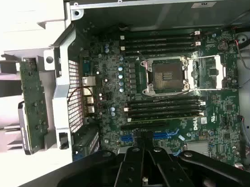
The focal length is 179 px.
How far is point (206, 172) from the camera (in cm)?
9.0
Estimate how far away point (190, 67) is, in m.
0.341
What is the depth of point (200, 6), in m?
0.245
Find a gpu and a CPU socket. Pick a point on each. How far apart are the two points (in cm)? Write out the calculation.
Gpu: pixel (33, 100), depth ≈ 30.6 cm
CPU socket: pixel (167, 75), depth ≈ 35.0 cm
Difference in the image plane ≈ 24.5 cm
Depth difference = 35.0 − 30.6 = 4.4 cm
Distance = √(difference in the image plane² + depth difference²) = √(24.5² + 4.4²) = 24.9 cm
